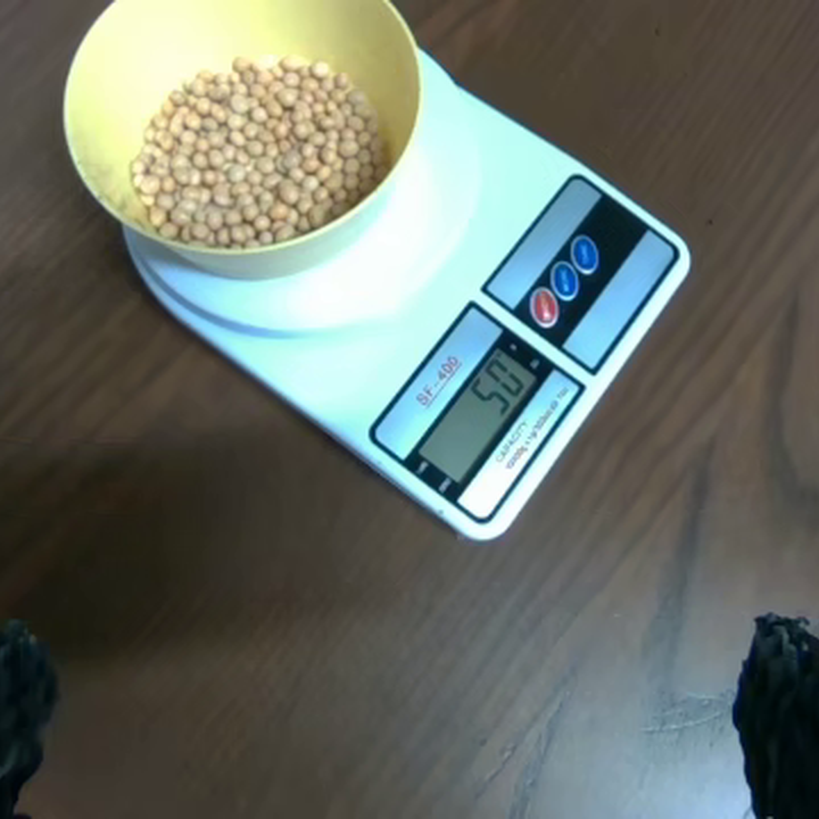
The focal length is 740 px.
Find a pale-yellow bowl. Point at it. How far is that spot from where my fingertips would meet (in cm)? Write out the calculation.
Where the fingertips would meet: at (394, 672), depth ≈ 9.5 cm
Pale-yellow bowl: at (155, 42), depth ≈ 27.0 cm
Ahead = object depth − fingertip depth = 27.0 − 9.5 = 17.5 cm
Right of the fingertips ≈ -9.0 cm
Down from the fingertips ≈ -16.9 cm
Total distance = √(ahead² + right² + down²) = √(17.5² + (-9.0)² + (-16.9)²) = 25.9 cm
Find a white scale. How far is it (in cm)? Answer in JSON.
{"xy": [449, 342], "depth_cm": 28.2}
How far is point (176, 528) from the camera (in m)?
0.280
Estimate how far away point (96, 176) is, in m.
0.241
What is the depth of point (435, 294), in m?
0.286
